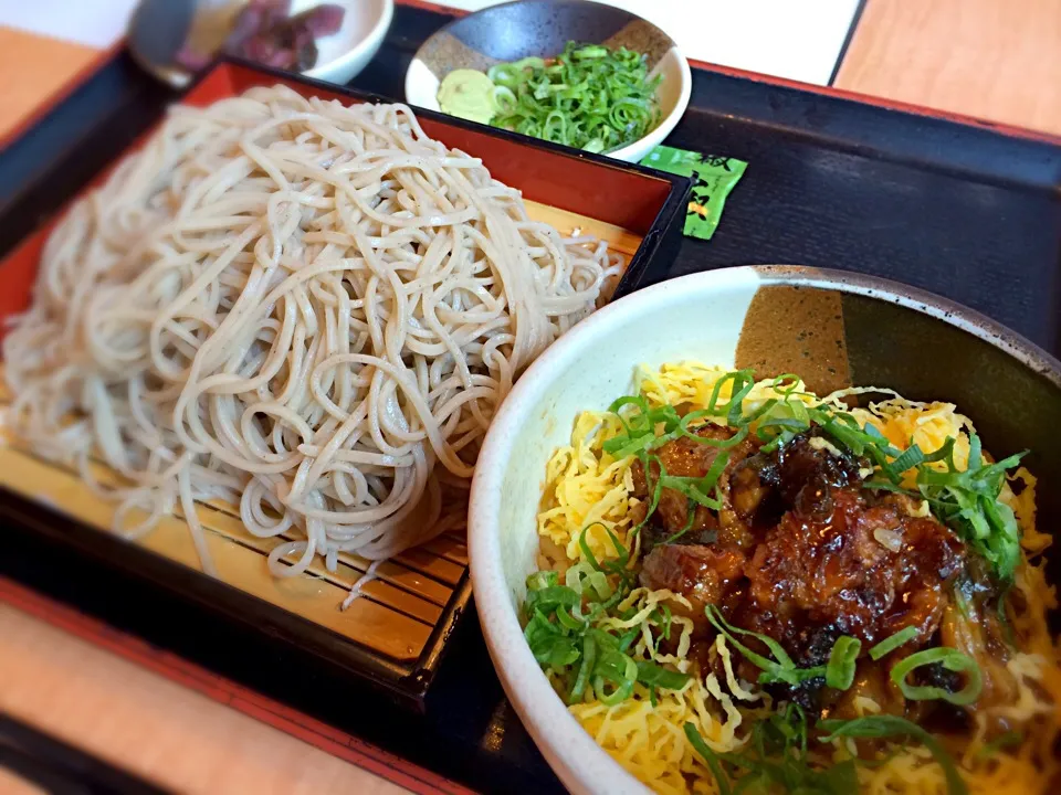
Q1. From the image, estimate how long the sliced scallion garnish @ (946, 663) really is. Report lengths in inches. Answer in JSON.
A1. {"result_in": 0.7}

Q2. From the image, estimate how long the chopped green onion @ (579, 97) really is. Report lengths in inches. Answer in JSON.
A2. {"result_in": 2.3}

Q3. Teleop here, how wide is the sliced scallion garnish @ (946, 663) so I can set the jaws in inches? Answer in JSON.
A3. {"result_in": 0.4}

